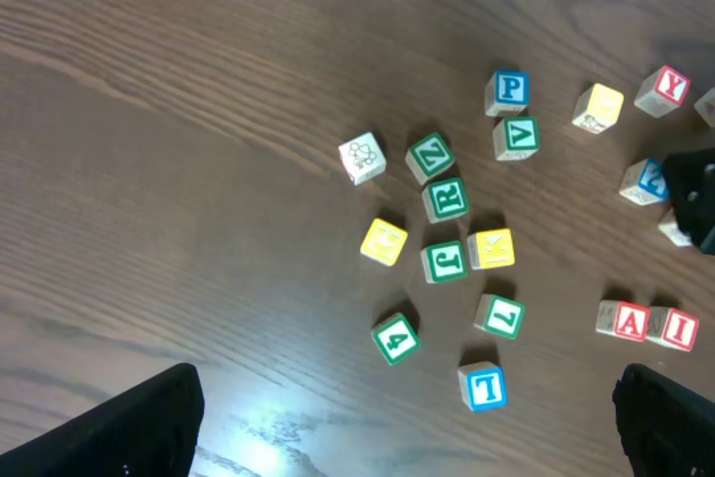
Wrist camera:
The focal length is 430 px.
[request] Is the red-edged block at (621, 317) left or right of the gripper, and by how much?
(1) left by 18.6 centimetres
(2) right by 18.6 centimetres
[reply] 2
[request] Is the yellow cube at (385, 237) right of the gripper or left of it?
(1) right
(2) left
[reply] 2
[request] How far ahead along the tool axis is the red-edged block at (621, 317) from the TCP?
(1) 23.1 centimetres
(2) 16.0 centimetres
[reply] 1
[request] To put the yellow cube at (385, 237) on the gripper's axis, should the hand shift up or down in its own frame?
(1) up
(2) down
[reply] 2
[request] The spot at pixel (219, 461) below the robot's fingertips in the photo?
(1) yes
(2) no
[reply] 1
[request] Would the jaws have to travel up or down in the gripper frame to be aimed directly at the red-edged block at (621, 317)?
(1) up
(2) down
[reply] 2
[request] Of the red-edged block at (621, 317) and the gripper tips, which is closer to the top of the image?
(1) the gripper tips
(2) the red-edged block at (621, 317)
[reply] 2
